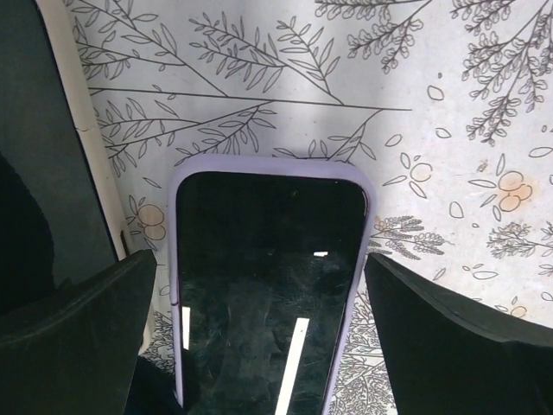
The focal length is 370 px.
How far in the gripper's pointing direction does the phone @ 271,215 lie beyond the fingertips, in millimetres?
Roughly 5 millimeters
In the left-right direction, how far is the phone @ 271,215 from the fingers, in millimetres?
4 millimeters to the right
